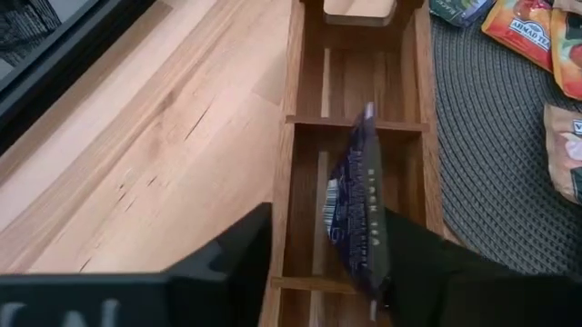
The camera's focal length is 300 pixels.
The horizontal and vertical correction to target the dark blue sachet located at x=357, y=208 is 10mm right and 12mm up.
